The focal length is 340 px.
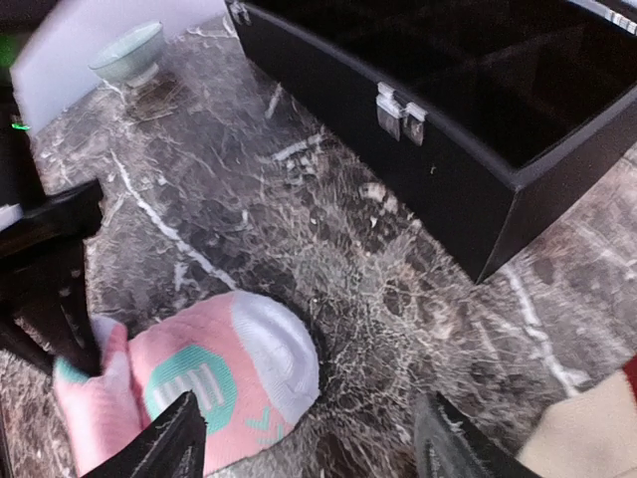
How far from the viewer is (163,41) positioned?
366 mm

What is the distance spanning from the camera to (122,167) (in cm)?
28.6

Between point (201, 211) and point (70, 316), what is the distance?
4.83 inches

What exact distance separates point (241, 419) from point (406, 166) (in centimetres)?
14.5

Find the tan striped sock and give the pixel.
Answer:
(587,438)

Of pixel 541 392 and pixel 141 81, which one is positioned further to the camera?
pixel 141 81

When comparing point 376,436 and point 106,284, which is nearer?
point 376,436

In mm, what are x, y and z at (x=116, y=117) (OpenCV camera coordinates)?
(-236, -150, 355)

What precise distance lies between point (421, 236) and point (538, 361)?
92mm

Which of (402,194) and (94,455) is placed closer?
(94,455)

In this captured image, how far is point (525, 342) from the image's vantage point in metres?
0.138

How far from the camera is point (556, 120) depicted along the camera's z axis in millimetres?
139

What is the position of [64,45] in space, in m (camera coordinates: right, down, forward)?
(-0.416, -0.330, 0.409)

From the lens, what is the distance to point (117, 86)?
0.419 meters

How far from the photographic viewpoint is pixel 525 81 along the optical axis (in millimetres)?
177

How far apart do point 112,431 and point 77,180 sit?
277mm

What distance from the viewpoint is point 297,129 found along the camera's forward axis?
0.834 feet

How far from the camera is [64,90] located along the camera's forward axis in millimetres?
462
